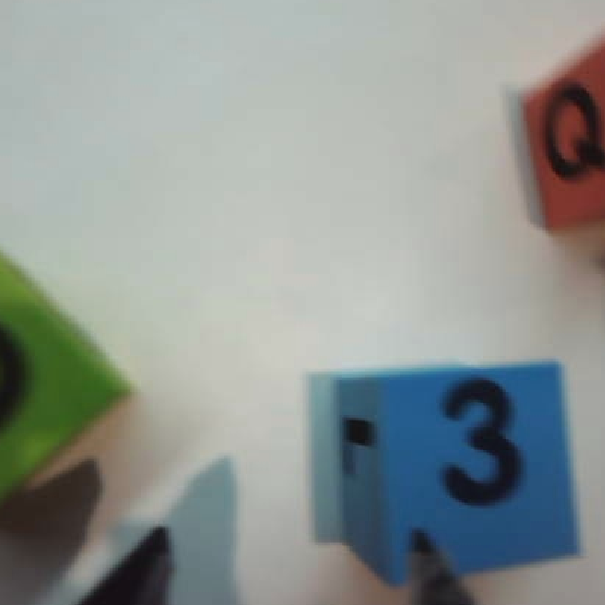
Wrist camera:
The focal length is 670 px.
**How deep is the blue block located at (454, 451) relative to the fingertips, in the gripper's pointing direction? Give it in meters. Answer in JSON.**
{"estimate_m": 0.060}

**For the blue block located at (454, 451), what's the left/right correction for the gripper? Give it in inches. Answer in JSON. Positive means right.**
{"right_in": 1.3}

